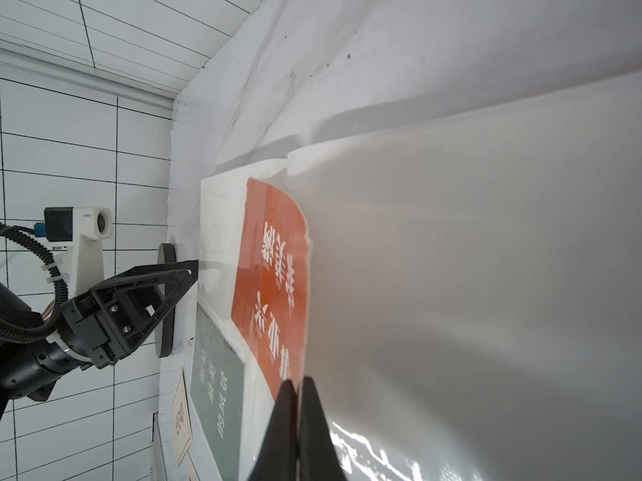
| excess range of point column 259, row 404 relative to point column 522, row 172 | 7.7 cm. |
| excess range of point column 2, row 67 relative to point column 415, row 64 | 29.9 cm. |
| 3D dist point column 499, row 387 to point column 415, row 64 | 10.6 cm. |
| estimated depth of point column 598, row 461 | 6.9 cm. |
